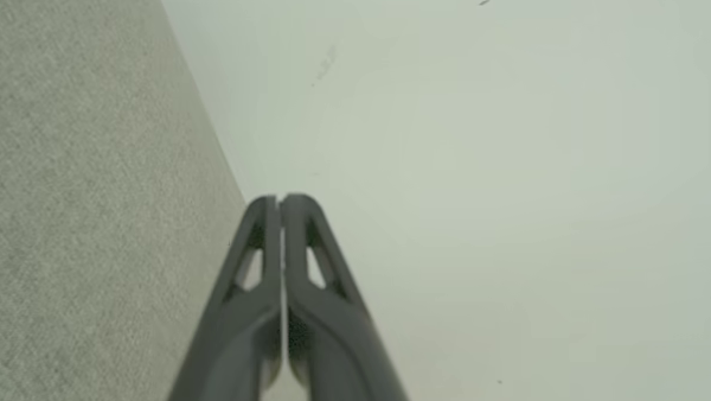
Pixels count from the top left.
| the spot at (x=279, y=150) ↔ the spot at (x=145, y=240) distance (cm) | 41 |
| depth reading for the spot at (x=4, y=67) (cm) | 18 |
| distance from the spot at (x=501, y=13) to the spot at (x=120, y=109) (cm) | 41 |
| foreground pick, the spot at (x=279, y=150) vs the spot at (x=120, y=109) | spot at (x=120, y=109) |
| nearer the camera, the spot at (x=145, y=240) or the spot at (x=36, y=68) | spot at (x=36, y=68) |
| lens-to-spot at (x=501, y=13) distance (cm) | 56 |
